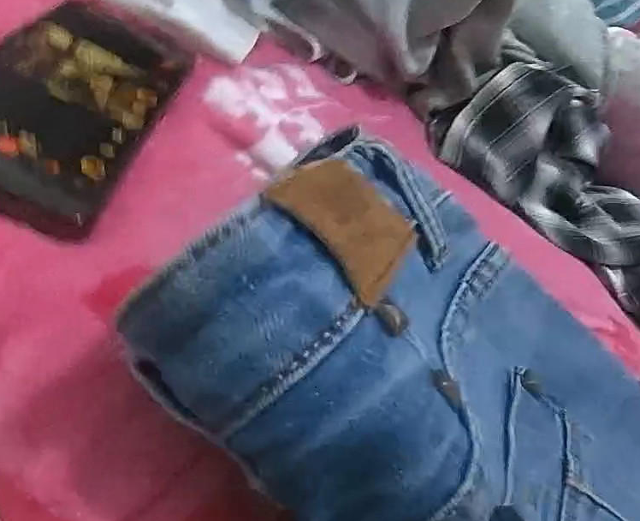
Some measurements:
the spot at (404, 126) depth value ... 46.8 cm
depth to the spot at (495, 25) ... 45.4 cm
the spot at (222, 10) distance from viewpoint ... 36.1 cm
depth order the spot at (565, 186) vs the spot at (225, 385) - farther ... the spot at (565, 186)
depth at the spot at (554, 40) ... 54.2 cm
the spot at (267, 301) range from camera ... 12.6 cm
